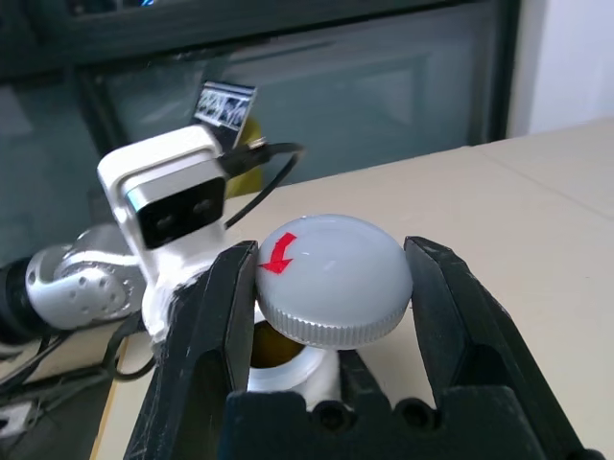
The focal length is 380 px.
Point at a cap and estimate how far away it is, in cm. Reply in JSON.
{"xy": [333, 277], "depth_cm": 11.5}
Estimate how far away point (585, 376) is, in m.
0.297
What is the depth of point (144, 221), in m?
0.145
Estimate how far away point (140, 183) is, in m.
0.141
